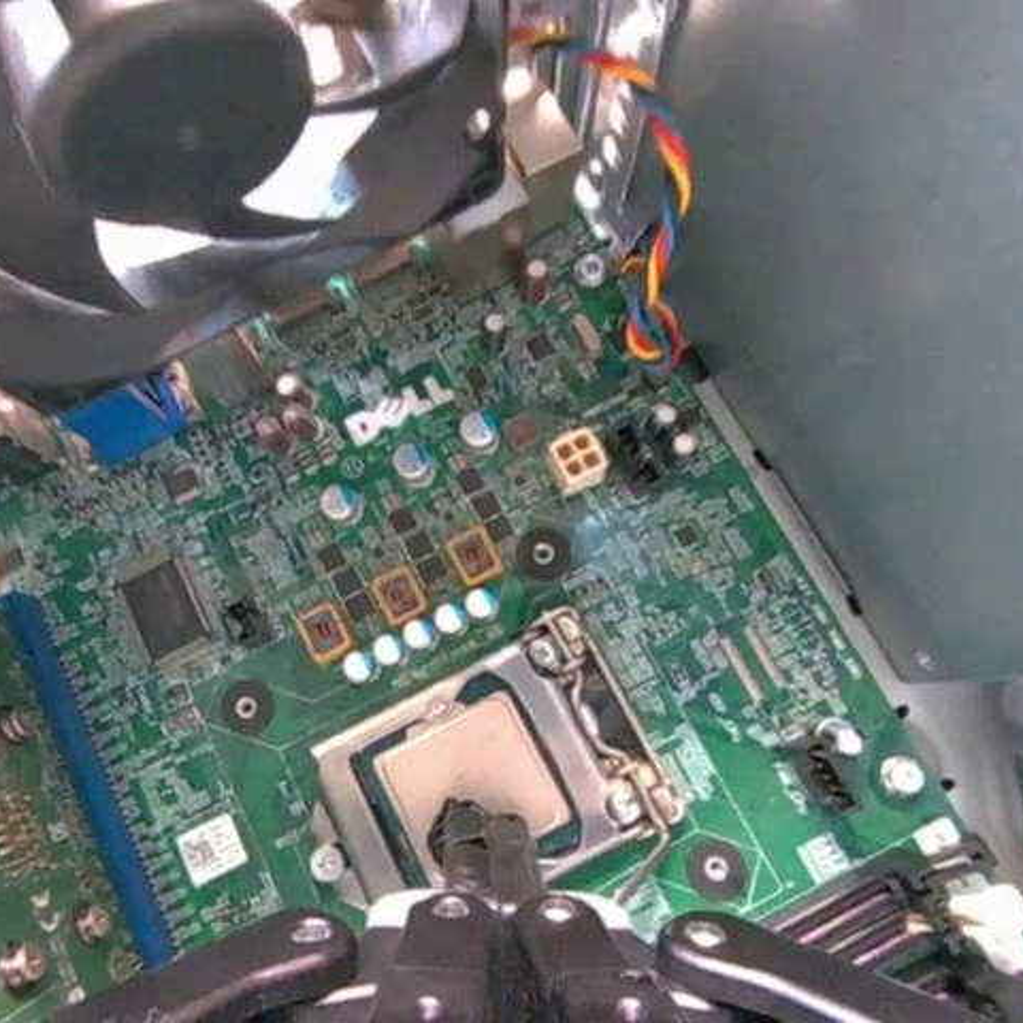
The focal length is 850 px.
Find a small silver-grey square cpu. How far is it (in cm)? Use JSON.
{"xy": [474, 772], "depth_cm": 18.0}
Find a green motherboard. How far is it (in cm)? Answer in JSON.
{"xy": [391, 536], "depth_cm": 19.8}
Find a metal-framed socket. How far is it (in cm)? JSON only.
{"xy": [614, 715], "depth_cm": 18.4}
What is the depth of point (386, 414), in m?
0.20
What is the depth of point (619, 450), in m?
0.19
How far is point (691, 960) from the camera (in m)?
0.09
